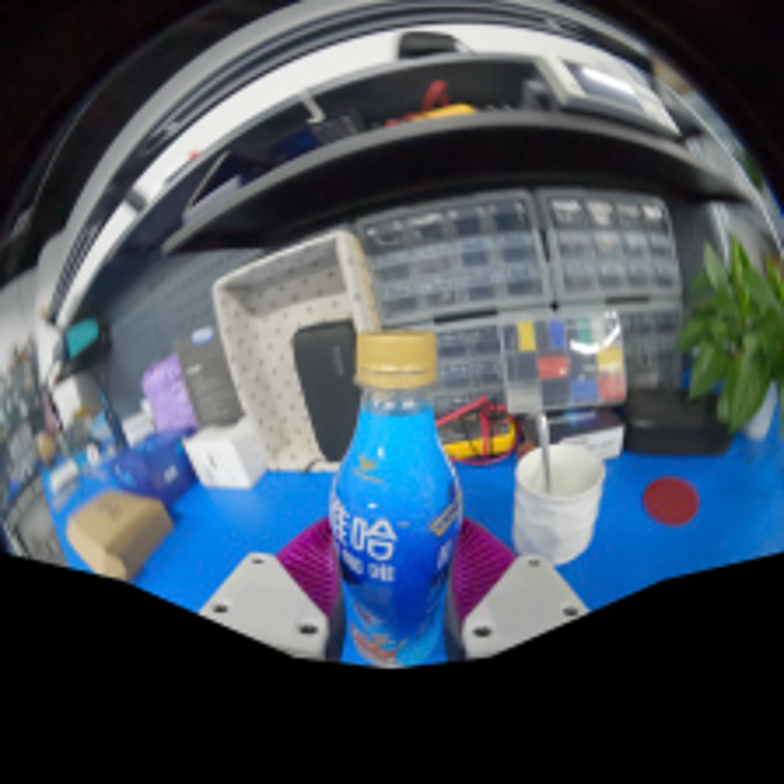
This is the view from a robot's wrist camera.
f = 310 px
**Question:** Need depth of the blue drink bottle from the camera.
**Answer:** About 9.3 cm.

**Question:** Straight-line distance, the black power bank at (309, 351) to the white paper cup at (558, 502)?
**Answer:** About 35.8 cm.

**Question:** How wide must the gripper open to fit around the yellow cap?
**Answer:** About 2.5 cm.

